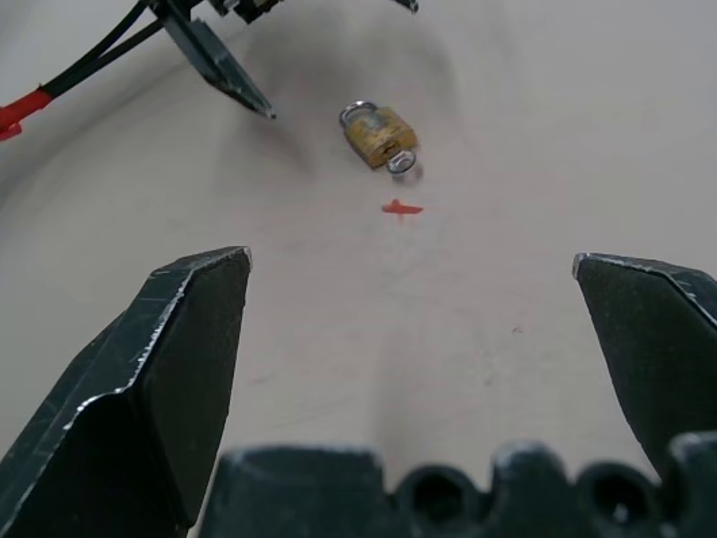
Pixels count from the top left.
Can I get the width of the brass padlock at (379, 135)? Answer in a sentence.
The brass padlock at (379, 135) is approximately 2.3 centimeters in width.
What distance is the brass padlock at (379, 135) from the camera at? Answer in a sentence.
The camera sees the brass padlock at (379, 135) at a depth of 22.4 centimeters.
